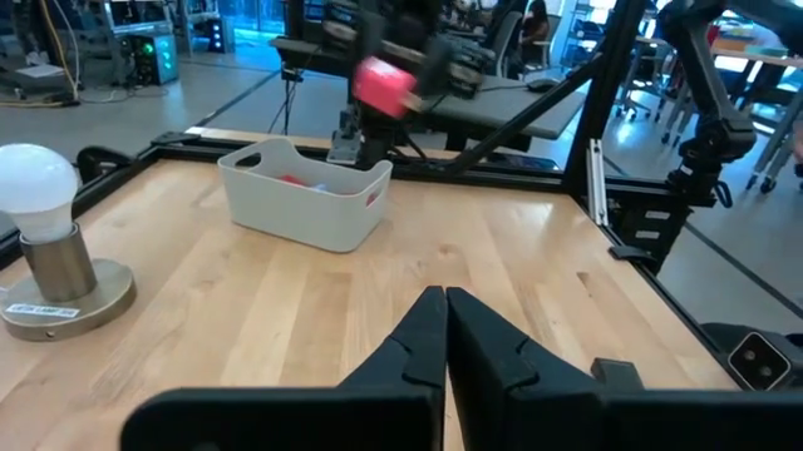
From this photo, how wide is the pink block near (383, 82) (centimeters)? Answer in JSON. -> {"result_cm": 5.1}
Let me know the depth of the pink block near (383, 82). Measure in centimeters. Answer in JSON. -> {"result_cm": 37.3}
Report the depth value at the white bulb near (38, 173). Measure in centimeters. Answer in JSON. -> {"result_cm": 30.7}
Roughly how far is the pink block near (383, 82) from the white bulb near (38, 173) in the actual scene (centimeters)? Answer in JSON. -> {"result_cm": 28.4}
